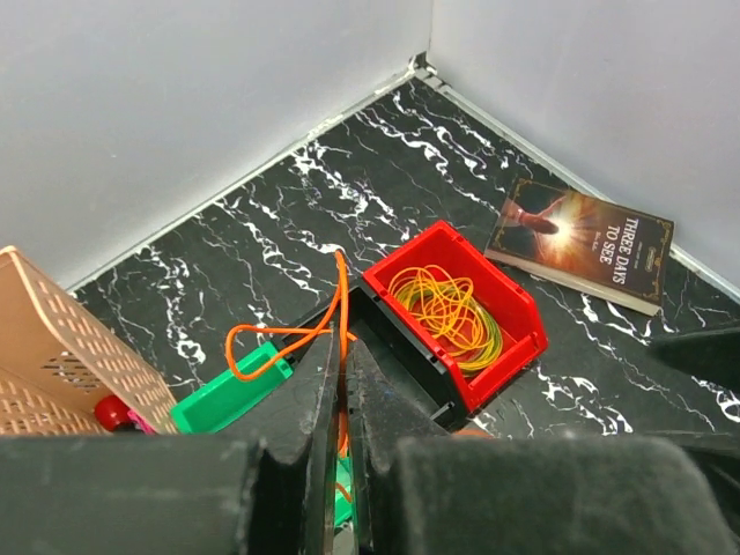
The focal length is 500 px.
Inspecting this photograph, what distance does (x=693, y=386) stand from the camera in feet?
1.833

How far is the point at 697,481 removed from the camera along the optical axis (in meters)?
0.033

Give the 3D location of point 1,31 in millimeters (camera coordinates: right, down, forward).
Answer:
(-337, -225, 440)

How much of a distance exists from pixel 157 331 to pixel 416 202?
381mm

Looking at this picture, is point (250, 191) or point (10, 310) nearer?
point (10, 310)

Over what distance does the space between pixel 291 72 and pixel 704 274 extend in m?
0.598

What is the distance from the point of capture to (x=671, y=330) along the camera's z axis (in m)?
0.593

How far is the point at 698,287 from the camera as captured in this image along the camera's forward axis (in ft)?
2.036

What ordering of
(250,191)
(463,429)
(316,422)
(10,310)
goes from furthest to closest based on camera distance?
1. (250,191)
2. (463,429)
3. (10,310)
4. (316,422)

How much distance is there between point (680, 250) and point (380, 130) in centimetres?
44.3

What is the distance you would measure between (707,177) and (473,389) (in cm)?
37.7

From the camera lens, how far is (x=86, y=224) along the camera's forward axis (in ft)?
2.058

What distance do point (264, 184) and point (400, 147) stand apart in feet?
0.689

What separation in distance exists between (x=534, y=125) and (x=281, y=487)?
0.796m

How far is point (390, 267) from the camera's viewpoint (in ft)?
1.844

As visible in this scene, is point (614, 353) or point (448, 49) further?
point (448, 49)

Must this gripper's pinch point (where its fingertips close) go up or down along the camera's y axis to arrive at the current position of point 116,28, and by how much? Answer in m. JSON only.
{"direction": "up", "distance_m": 0.277}

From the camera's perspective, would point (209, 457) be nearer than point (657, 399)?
Yes

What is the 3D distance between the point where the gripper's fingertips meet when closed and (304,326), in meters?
0.394

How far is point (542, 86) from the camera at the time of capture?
2.319 ft

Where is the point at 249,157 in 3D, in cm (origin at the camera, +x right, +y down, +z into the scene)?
(-17.9, -17.7, 73.3)

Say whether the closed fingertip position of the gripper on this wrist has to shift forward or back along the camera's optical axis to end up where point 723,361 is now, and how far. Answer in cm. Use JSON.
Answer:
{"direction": "forward", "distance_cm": 10.7}

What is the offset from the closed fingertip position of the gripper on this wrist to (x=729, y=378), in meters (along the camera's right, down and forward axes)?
(0.190, 0.032, 0.108)

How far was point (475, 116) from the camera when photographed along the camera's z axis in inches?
30.73

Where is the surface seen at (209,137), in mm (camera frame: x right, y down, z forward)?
(-218, -190, 670)

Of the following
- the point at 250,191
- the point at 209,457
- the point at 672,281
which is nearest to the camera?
the point at 209,457

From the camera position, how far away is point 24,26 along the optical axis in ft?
1.475
